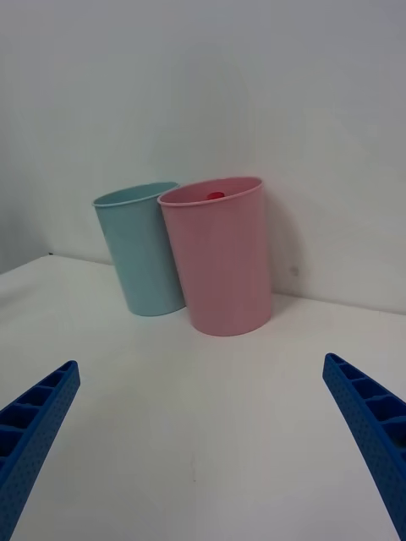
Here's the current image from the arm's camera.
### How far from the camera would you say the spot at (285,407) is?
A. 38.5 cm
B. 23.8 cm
A

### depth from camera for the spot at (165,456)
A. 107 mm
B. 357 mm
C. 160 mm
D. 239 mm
B

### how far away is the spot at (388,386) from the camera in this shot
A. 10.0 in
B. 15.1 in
B

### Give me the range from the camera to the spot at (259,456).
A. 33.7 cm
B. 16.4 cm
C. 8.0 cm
A

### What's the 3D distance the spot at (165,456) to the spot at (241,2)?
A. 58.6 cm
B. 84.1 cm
A

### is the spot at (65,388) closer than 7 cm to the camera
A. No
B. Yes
A

